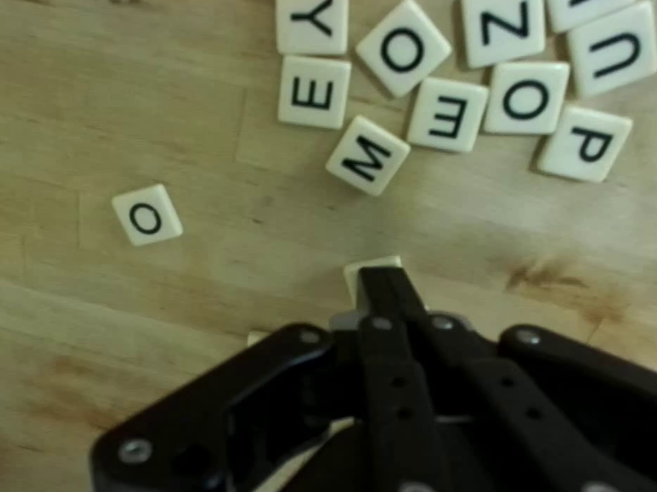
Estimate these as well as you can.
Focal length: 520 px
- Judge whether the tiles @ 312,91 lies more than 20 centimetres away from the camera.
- no
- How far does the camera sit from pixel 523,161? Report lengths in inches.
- 6.2 inches
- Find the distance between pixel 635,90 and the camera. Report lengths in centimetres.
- 14.6 centimetres
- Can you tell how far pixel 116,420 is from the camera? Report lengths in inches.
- 8.7 inches
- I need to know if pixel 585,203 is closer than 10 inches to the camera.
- yes
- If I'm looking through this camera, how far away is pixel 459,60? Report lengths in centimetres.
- 14.3 centimetres
